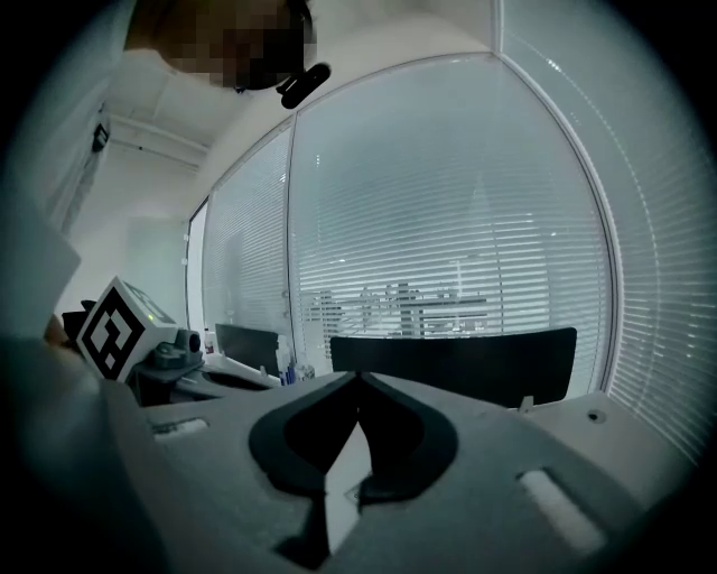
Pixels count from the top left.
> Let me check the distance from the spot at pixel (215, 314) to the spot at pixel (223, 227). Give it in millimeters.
~644 millimeters.
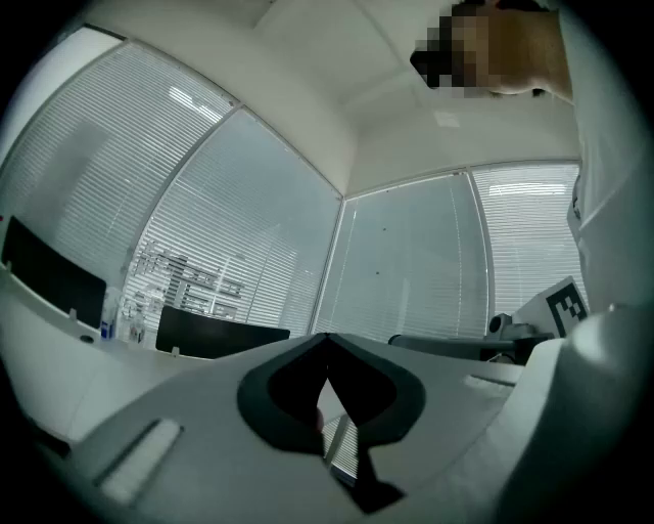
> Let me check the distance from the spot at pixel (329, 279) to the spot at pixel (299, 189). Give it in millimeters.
~749 millimeters.
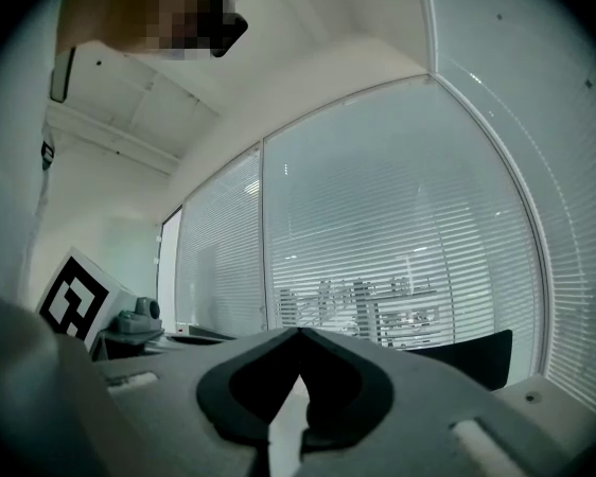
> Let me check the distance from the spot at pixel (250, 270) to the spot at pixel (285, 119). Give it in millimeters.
~1015 millimeters.
